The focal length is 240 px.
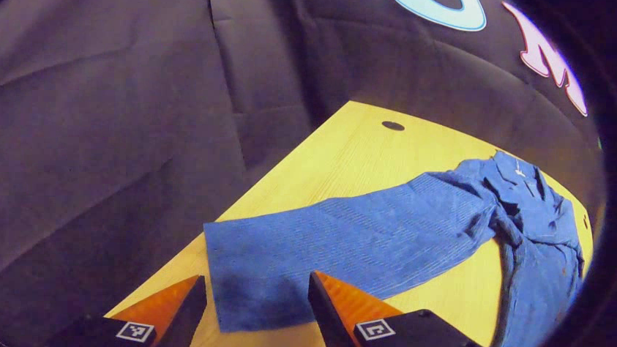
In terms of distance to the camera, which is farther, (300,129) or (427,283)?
(300,129)

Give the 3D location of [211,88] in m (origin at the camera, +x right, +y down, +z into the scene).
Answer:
(-0.234, -0.253, 0.525)

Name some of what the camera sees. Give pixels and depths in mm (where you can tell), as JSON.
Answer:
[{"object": "sleeve", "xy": [343, 241], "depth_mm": 235}, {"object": "blue garment", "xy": [533, 241]}]

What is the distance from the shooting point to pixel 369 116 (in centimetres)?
56.9

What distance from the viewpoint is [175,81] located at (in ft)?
1.417

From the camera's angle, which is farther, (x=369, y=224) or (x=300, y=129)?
(x=300, y=129)

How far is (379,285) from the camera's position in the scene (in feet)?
0.618

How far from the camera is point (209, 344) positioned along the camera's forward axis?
12.1cm

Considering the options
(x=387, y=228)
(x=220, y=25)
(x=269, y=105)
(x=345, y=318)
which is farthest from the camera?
(x=269, y=105)

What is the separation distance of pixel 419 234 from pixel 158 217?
547 millimetres

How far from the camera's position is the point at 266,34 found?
1.742 feet

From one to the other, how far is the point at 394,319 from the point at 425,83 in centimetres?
60.5

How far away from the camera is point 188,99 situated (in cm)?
47.8

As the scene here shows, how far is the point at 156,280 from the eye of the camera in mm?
160

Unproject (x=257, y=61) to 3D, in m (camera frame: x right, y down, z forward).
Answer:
(-0.119, -0.355, 0.569)

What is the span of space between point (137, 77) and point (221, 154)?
33.3 centimetres

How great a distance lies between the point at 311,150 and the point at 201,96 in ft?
1.081

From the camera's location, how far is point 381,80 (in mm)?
558
